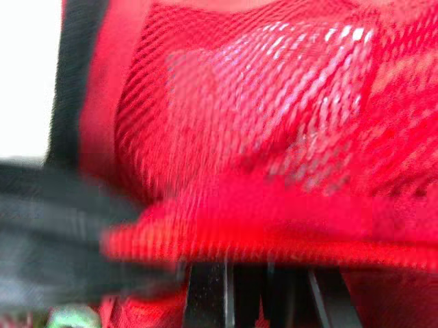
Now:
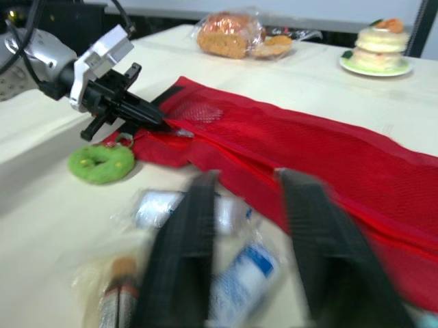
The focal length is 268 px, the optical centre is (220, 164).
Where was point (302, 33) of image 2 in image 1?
out of view
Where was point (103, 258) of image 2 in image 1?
out of view
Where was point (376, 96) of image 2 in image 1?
out of view
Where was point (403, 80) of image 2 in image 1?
out of view
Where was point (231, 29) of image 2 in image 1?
out of view
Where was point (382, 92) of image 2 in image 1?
out of view
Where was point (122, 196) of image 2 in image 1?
out of view
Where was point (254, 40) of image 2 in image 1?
out of view
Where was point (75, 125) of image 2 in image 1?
out of view
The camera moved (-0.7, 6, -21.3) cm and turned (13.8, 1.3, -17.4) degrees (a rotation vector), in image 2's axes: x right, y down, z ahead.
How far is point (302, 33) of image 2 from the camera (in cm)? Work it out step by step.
Match in image 1: out of view, so can't triangulate
Depth: about 60.6 cm
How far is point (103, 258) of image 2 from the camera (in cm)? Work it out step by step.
Match in image 1: out of view, so can't triangulate
Depth: about 21.3 cm
